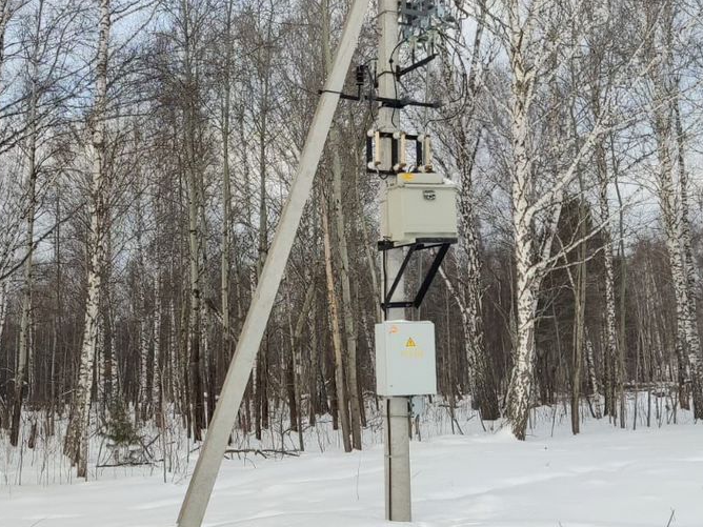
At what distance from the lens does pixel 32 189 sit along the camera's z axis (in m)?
13.3

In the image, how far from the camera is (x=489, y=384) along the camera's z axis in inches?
675

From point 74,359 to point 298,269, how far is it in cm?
1743

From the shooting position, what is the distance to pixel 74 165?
14800 mm

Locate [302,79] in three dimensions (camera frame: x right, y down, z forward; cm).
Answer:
(-101, -379, 1683)

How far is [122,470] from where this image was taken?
12.0 metres

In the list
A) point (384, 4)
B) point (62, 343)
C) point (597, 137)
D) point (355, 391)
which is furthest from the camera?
point (62, 343)

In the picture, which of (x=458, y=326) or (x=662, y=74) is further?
(x=458, y=326)

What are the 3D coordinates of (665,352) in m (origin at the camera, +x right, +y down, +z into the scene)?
(15.60, 4.38, 42.48)

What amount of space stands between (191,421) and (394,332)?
13380 millimetres

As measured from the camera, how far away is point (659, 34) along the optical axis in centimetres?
1520

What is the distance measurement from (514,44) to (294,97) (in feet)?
21.8

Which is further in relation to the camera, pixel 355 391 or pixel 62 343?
pixel 62 343

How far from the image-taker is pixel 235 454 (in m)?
13.7

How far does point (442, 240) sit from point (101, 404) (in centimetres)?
1529

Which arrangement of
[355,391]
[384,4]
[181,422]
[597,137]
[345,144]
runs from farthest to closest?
[181,422] > [345,144] > [355,391] > [597,137] > [384,4]

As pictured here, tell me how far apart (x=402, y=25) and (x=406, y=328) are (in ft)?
7.83

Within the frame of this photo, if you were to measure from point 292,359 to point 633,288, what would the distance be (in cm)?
2395

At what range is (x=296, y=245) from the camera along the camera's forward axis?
22066mm

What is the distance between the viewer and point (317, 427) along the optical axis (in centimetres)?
1953

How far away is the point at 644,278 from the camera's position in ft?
125

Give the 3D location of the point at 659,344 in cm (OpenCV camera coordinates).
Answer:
(1345, 348, 3733)
